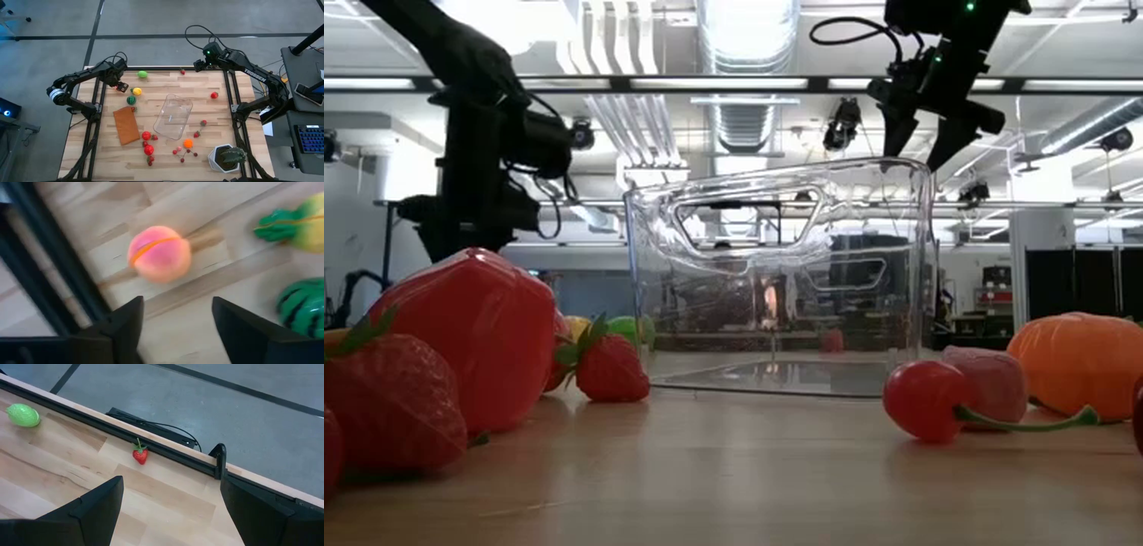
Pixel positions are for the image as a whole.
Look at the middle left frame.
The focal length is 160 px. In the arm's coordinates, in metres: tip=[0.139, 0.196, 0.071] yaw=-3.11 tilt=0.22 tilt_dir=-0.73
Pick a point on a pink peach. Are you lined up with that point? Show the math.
Pink peach: at (159, 253)
Where the gripper would land: (183, 278)
Gap right in the image ≈ -0.017 m
Gap up in the image ≈ 0.031 m
Image right, in the arm's axes = (cos(yaw), sin(yaw)) = (cos(-3.11), sin(-3.11)) = (-1.000, -0.032)
Image up, in the arm's axes = (-sin(yaw), cos(yaw)) = (0.032, -1.000)
Move = gap right × image right + gap up × image up = -0.017 × (-1.000, -0.032) + 0.031 × (0.032, -1.000) = (0.018, -0.030) m
Target = tip + move = (0.139, 0.196) + (0.018, -0.030) = (0.157, 0.166) m
Length of the move = √(0.018² + (-0.030)²) = 0.035 m
Lined up (within 0.02 m)? 0.035 ≥ 0.02, so no
